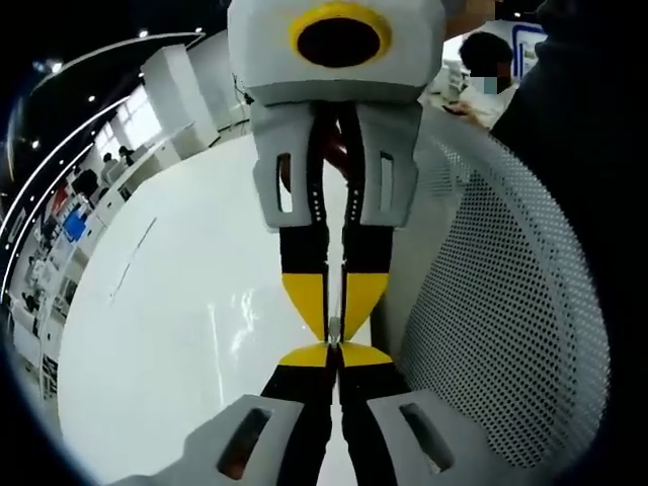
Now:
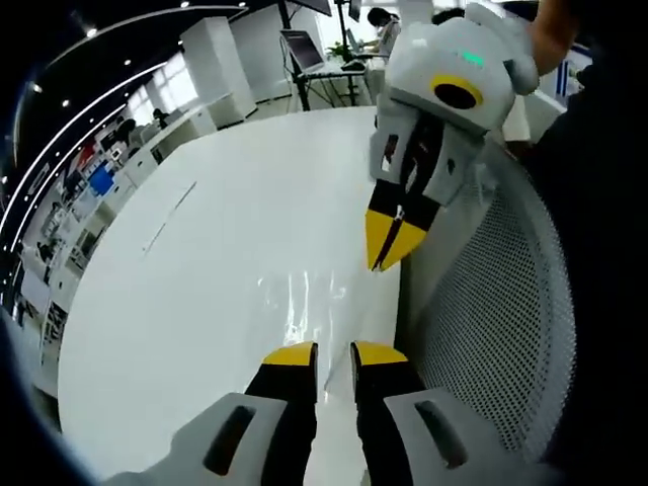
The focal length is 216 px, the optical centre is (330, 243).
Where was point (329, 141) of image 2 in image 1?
hidden
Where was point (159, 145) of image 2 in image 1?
[126, 183]
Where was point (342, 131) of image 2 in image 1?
hidden
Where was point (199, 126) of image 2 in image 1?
[164, 159]
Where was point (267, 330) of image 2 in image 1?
[231, 372]
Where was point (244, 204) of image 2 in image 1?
[199, 235]
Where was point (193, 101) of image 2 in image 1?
[157, 135]
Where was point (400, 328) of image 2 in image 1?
hidden
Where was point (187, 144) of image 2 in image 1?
[150, 179]
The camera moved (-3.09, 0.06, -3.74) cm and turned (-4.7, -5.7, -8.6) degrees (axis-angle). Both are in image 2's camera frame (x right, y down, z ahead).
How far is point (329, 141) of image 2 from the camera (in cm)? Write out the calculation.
In image 1: hidden, so can't triangulate
Depth: about 53.1 cm
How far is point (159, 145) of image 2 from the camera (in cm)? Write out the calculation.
In image 1: (126, 183)
Lens distortion: too large to triangulate
Depth: about 242.3 cm
